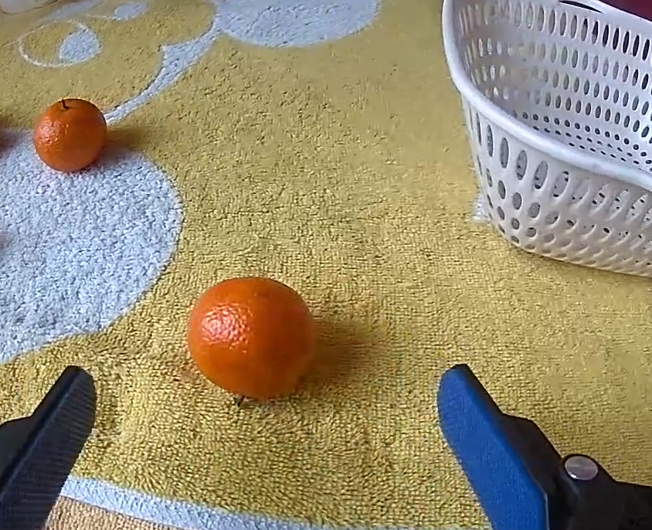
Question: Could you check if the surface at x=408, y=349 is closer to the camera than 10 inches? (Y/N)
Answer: Y

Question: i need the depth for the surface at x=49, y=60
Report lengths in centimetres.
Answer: 30.6 centimetres

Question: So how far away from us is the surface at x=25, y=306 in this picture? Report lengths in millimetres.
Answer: 167 millimetres

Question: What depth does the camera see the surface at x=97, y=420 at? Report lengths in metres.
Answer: 0.137 metres

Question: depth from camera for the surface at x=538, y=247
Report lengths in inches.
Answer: 6.7 inches

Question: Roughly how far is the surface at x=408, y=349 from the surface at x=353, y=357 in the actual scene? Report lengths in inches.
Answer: 0.8 inches

